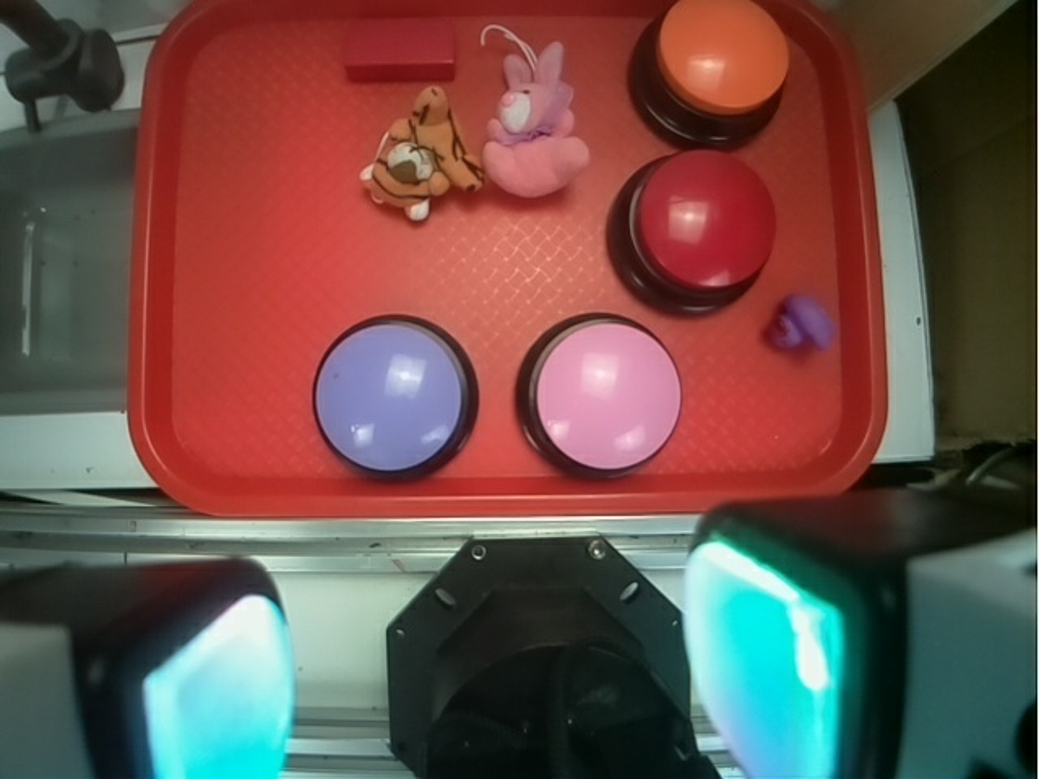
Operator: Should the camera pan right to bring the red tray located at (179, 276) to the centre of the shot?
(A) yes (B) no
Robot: B
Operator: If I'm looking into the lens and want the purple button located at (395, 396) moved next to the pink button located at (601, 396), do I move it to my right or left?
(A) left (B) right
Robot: A
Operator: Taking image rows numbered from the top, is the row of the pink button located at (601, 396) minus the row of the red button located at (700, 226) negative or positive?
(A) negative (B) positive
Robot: B
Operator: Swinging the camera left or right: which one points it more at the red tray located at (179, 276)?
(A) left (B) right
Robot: A
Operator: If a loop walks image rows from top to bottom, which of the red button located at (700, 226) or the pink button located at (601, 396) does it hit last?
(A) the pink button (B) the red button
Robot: A
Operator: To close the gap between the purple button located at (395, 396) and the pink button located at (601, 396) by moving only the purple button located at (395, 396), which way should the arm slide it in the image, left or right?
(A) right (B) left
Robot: A
